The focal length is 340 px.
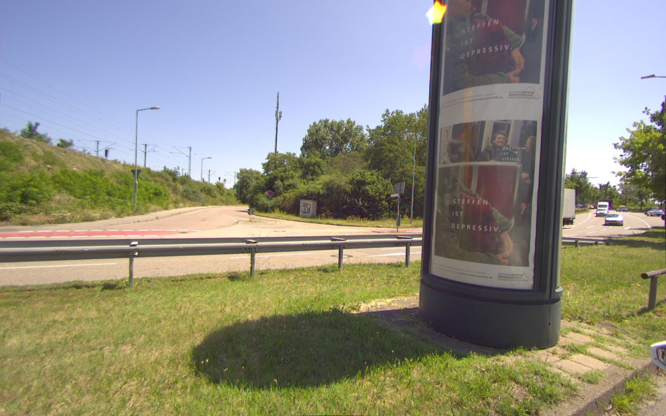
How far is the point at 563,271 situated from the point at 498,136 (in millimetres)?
6617

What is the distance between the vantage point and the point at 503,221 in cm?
339

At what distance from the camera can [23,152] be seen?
23957mm

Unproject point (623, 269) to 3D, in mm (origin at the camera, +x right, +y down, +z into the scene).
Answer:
(7248, 1434, 8588)

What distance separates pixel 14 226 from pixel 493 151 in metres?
22.6

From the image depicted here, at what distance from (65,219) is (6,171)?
157 inches

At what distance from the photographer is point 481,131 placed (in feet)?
11.3

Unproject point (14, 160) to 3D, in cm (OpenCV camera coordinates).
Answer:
(-2196, -328, 2335)

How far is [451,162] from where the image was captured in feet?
11.9

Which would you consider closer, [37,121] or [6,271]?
[6,271]

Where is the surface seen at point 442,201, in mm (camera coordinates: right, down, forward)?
(1178, -93, 3777)

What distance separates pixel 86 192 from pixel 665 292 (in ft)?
107

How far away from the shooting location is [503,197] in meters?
3.39

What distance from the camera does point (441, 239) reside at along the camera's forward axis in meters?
3.74

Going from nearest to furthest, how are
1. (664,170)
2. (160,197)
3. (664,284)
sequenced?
1. (664,284)
2. (664,170)
3. (160,197)

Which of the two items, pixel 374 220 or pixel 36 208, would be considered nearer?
pixel 36 208

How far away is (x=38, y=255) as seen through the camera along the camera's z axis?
530cm

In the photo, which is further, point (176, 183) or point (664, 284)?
point (176, 183)

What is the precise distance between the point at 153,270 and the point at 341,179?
102 ft

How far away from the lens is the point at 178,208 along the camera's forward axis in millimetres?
39864

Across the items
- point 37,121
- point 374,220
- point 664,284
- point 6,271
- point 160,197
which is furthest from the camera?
point 37,121

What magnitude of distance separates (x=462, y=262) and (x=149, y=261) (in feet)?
28.4

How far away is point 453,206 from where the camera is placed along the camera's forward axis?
3.67 metres
